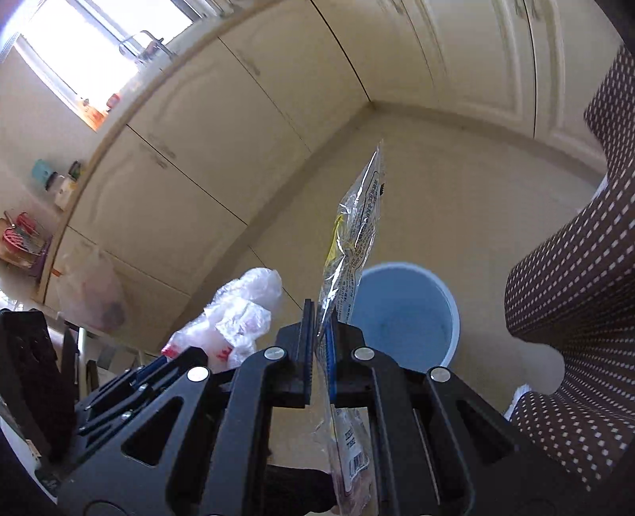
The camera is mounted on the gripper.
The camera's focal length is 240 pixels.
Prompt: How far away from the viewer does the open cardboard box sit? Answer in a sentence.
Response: I don't see any open cardboard box in this image.

